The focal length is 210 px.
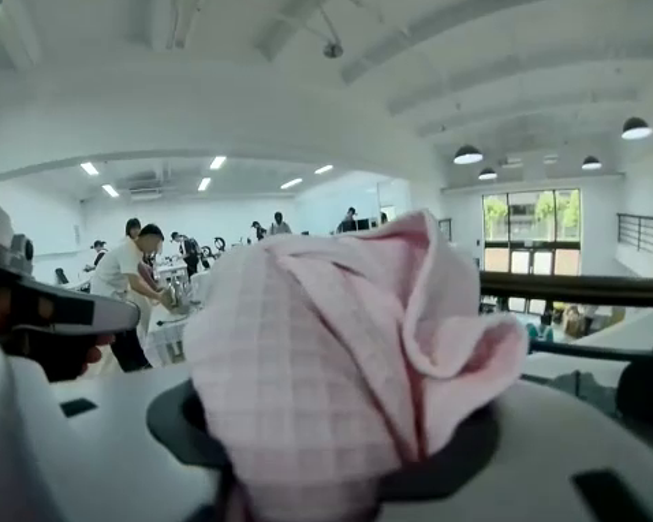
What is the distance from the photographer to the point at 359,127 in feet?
10.682

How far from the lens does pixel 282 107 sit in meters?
2.266

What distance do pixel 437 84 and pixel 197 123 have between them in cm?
406.8

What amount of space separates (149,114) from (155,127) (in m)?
0.165

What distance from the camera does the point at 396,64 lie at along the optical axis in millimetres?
2377

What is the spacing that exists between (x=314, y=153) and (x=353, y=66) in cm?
167.8

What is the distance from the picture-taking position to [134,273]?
4.314 feet

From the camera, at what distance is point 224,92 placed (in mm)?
1751

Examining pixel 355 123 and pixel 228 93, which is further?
pixel 355 123

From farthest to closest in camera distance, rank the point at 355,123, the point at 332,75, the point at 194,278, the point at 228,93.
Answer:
the point at 355,123 > the point at 332,75 > the point at 228,93 > the point at 194,278

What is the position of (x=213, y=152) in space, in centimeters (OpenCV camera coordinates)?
(-121.4, -115.6, 187.0)

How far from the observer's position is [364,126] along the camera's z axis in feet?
10.884

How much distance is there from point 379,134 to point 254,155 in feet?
8.804

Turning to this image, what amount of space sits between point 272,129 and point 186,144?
3.488ft

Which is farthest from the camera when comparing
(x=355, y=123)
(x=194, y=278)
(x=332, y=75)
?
(x=355, y=123)

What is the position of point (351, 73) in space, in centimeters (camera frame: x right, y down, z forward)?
(42.3, -300.8, 256.0)

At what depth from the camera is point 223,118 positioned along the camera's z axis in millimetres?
1813

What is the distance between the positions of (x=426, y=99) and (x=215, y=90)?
3.658 metres

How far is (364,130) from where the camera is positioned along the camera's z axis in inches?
131.04

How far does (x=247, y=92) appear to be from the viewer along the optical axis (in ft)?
6.322

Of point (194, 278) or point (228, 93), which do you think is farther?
point (228, 93)

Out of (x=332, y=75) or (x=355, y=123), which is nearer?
(x=332, y=75)

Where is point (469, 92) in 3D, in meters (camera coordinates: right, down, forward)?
(2.712, -3.111, 2.696)
